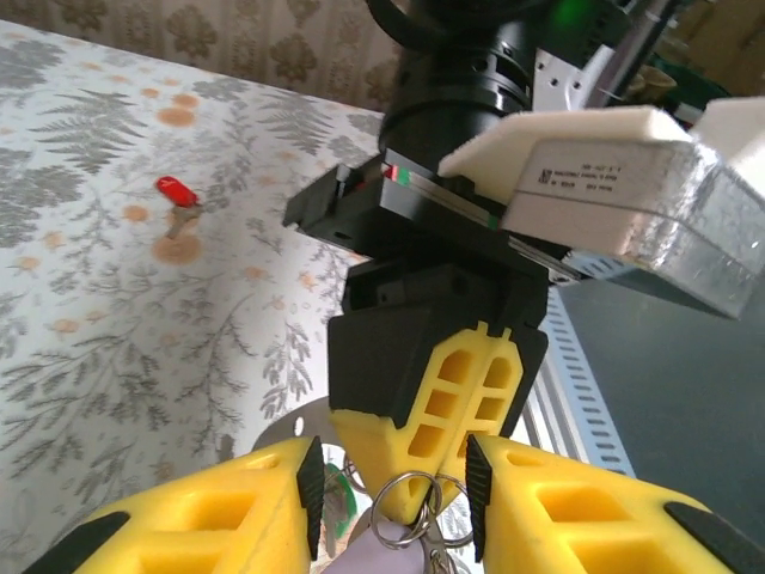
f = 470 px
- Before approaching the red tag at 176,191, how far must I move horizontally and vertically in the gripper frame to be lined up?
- 20.3 centimetres to the left; 3.8 centimetres down
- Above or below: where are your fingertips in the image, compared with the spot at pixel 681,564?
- above
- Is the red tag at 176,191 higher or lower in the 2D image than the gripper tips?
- higher
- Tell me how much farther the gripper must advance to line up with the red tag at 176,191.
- 36.5 centimetres
